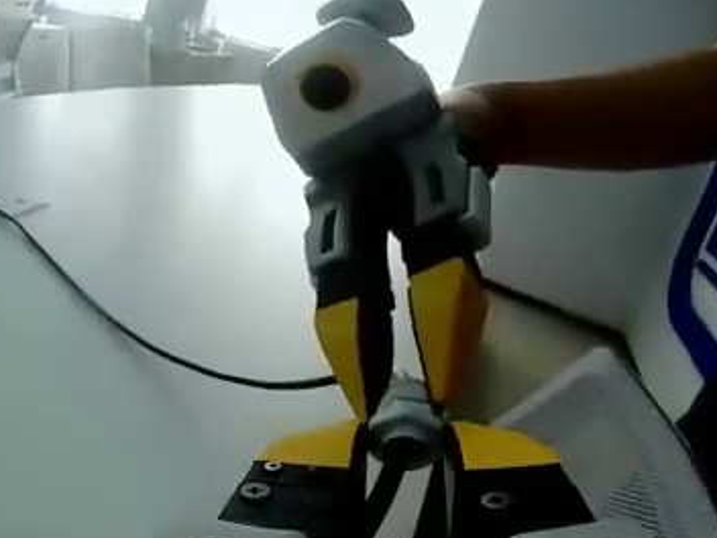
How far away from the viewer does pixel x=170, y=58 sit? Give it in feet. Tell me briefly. Along the camera's viewing axis, pixel x=170, y=58 is 6.9 feet out.
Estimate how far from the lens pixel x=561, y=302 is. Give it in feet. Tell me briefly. Relative to the camera, pixel x=561, y=302 sits at a depth of 7.8 feet.
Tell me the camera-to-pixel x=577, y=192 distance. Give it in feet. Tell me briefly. From the viewpoint of this photo, pixel x=577, y=192 is 6.8 feet away.
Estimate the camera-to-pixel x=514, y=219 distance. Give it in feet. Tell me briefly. The estimated depth of pixel x=514, y=219 from the camera is 7.5 feet.
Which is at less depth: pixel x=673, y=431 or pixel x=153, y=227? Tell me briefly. Of pixel x=673, y=431 and pixel x=153, y=227, the lower depth value goes to pixel x=673, y=431.
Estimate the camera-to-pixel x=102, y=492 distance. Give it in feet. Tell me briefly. From where the picture was taken, pixel x=102, y=492 is about 0.7 feet away.
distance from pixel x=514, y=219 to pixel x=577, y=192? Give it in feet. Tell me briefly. The distance from pixel x=514, y=219 to pixel x=577, y=192 is 1.3 feet.
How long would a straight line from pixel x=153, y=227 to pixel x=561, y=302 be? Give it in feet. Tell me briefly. The distance of pixel x=153, y=227 from pixel x=561, y=302 is about 7.8 feet.
